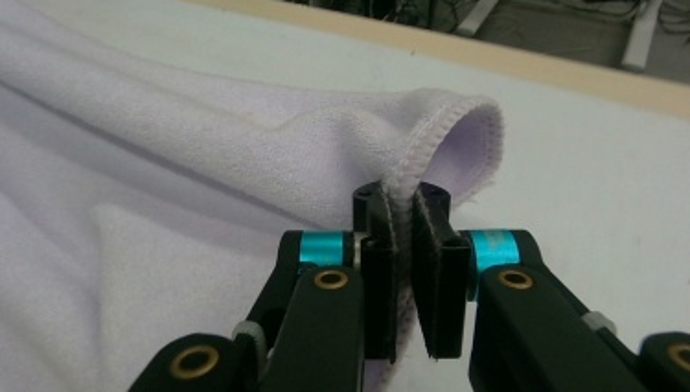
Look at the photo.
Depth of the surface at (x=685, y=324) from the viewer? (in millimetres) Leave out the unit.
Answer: 163
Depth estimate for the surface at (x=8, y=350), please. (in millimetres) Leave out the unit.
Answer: 157
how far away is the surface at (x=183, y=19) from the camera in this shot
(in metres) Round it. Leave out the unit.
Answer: 0.39
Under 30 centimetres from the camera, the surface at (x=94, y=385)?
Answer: yes
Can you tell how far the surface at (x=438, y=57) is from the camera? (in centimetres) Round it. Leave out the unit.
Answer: 31
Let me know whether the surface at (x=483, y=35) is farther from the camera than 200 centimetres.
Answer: no
